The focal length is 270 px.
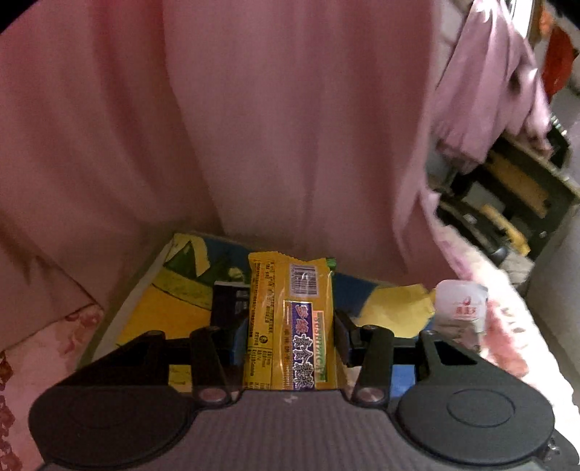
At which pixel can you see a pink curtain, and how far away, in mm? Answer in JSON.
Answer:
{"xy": [254, 127], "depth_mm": 232}

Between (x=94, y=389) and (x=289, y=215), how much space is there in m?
0.298

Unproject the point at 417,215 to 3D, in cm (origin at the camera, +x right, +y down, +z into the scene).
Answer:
(16.6, -4.8, 32.8)

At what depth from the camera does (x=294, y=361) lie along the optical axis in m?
0.117

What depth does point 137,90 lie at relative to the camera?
204 mm

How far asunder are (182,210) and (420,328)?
33.8 cm

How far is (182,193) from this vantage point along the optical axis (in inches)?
11.74

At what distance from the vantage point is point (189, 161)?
0.268 m

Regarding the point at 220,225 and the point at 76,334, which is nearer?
the point at 76,334

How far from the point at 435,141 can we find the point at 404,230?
40.4 cm

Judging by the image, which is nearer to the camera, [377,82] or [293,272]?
[293,272]

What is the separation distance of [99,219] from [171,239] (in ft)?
0.328

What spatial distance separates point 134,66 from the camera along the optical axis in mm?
186

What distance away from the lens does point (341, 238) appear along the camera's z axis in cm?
36.1

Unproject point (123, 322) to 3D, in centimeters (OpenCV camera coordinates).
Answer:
(-17.6, 7.4, 23.3)

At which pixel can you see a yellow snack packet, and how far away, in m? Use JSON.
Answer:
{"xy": [290, 326], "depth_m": 0.127}

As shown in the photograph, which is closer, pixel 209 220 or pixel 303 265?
pixel 303 265

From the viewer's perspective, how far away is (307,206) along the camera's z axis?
333 mm

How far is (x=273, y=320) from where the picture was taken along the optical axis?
0.421ft
